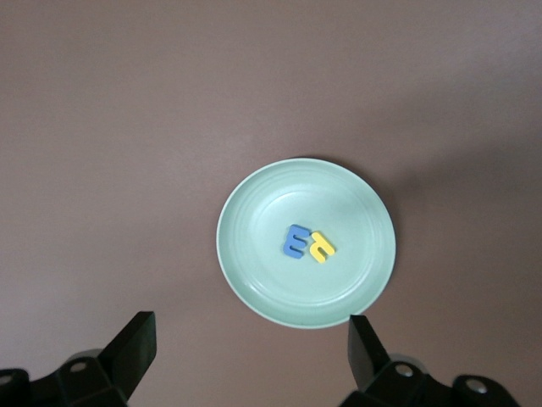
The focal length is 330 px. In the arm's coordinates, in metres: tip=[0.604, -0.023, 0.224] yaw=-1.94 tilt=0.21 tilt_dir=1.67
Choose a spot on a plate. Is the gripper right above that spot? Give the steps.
Plate: at (254, 287)
Where the gripper would land: (300, 225)
Offset right in the picture ~ -0.056 m
Offset up in the picture ~ -0.079 m
Picture right, in the arm's axes = (cos(yaw), sin(yaw)) = (cos(-1.94), sin(-1.94)) = (-0.361, -0.933)
Picture up, in the arm's axes = (-sin(yaw), cos(yaw)) = (0.933, -0.361)
Move = offset right * picture right + offset up * picture up = -0.056 * (-0.361, -0.933) + (-0.079) * (0.933, -0.361) = (-0.053, 0.081) m
New position = tip + move = (0.604, -0.023) + (-0.053, 0.081) = (0.551, 0.058) m
Distance to move = sqrt((-0.053)**2 + 0.081**2) = 0.097 m
Lined up (within 0.02 m)? 0.097 >= 0.02, so no
